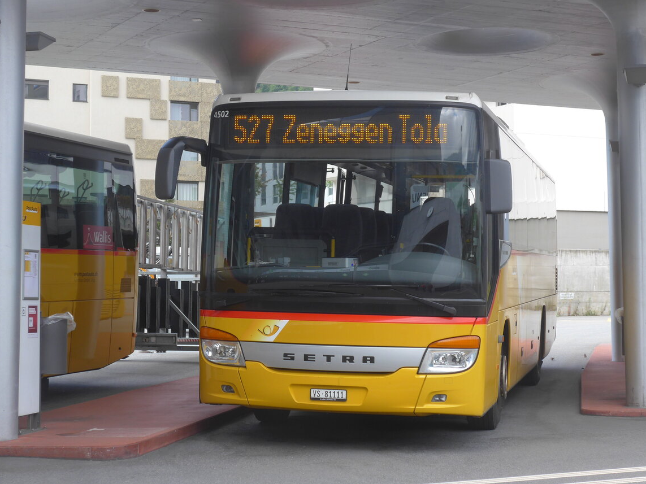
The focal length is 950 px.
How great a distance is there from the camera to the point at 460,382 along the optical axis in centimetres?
811

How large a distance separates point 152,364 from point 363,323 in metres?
11.4

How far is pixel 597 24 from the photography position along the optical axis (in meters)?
14.8

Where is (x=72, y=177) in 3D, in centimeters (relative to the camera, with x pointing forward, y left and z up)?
(1236, 326, 85)

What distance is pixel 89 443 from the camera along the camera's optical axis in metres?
8.32

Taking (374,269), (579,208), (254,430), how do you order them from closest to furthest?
(374,269)
(254,430)
(579,208)

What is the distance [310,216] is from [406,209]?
861 millimetres

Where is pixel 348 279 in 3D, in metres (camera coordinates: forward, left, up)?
(8.20, -0.22, -0.33)

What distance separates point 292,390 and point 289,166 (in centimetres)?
199

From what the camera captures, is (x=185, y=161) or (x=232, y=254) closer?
(x=232, y=254)

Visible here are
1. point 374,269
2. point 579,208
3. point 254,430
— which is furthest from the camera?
point 579,208

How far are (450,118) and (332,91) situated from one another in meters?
1.14

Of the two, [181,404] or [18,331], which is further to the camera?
[181,404]

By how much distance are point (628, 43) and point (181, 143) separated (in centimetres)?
605

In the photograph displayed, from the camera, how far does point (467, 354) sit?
8151 millimetres

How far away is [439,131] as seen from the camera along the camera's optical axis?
8389 mm

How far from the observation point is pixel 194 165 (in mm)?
51927

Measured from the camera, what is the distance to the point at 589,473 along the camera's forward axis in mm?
7528

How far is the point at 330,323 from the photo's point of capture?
26.8ft

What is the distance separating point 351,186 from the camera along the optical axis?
8.40 metres

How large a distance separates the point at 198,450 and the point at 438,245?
2.88 metres

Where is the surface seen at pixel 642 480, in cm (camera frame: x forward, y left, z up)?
(720, -242, -181)

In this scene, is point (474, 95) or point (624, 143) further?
point (624, 143)
